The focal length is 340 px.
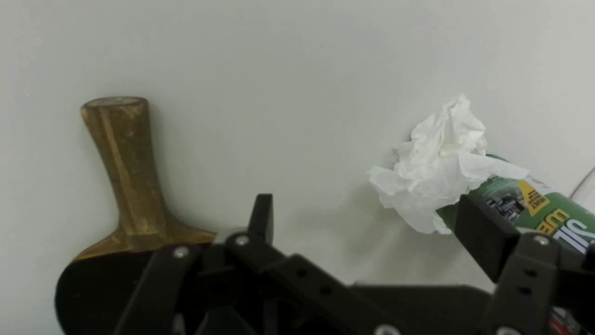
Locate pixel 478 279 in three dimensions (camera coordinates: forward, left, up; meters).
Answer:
(0.327, -0.170, -0.106)

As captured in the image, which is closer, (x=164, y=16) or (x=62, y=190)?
(x=164, y=16)

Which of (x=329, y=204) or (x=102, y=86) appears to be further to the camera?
(x=329, y=204)

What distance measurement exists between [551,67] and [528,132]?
0.048 meters

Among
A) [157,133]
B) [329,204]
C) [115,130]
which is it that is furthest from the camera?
[329,204]

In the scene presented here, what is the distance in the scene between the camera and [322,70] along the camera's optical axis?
0.665 feet

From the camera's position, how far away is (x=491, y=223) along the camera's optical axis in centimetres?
13.1

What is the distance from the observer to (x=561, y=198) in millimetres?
209

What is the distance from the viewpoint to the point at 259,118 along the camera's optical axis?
208mm

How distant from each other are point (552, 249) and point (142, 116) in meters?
0.183

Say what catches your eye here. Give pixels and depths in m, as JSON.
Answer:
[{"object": "spray can", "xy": [552, 209], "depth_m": 0.201}, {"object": "crumpled paper", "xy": [432, 171], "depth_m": 0.224}]

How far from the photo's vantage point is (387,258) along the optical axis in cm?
28.6

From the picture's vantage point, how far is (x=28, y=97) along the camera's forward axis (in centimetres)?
18.0

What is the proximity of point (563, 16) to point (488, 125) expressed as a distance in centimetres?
8.0

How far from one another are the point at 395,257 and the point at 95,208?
22.7 cm

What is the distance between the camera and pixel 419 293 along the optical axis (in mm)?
93

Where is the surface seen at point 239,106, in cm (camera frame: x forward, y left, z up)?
(20.3, 3.7, 3.7)

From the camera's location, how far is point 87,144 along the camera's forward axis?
19.7 centimetres
